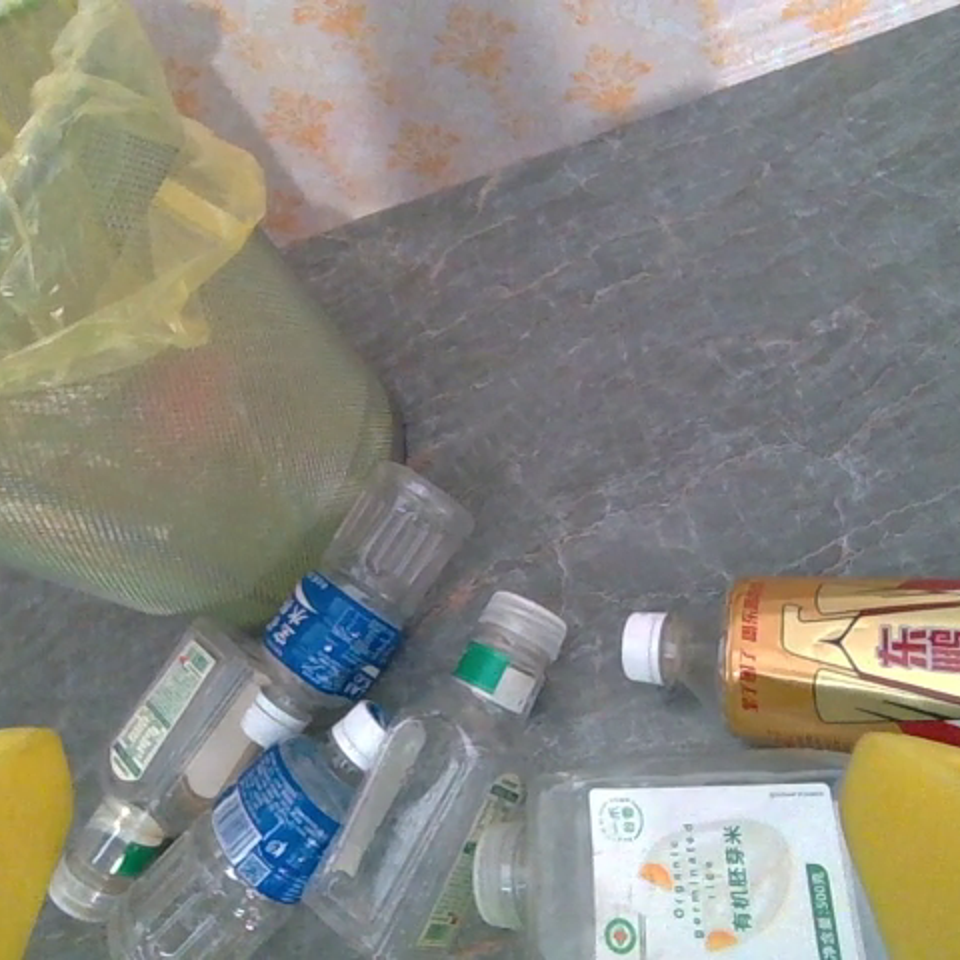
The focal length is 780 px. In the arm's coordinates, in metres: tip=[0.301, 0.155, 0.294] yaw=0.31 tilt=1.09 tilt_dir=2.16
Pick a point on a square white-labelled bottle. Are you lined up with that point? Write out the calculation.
Square white-labelled bottle: at (687, 863)
Going straight down, the gripper lands at: (768, 893)
Offset right in the picture ~ -0.026 m
Offset up in the picture ~ 0.010 m
Picture right, in the arm's axes = (cos(yaw), sin(yaw)) = (cos(0.31), sin(0.31)) = (0.952, 0.305)
Picture up, in the arm's axes = (-sin(yaw), cos(yaw)) = (-0.305, 0.952)
Move = offset right * picture right + offset up * picture up = -0.026 * (0.952, 0.305) + 0.010 * (-0.305, 0.952) = (-0.028, 0.002) m
Goal = tip + move = (0.301, 0.155) + (-0.028, 0.002) = (0.273, 0.157) m
Length of the move = sqrt((-0.028)**2 + 0.002**2) = 0.028 m
Lined up (within 0.02 m)? 0.028 >= 0.02, so no
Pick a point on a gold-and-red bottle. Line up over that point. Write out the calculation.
Gold-and-red bottle: at (907, 659)
Going straight down, the gripper lands at: (768, 893)
Offset right in the picture ~ 0.062 m
Offset up in the picture ~ 0.067 m
Picture right, in the arm's axes = (cos(yaw), sin(yaw)) = (cos(0.31), sin(0.31)) = (0.952, 0.305)
Picture up, in the arm's axes = (-sin(yaw), cos(yaw)) = (-0.305, 0.952)
Move = offset right * picture right + offset up * picture up = 0.062 * (0.952, 0.305) + 0.067 * (-0.305, 0.952) = (0.039, 0.083) m
Goal = tip + move = (0.301, 0.155) + (0.039, 0.083) = (0.340, 0.238) m
Length of the move = sqrt(0.039**2 + 0.083**2) = 0.092 m
Lined up before moving (within 0.02 m)? 0.092 >= 0.02, so no
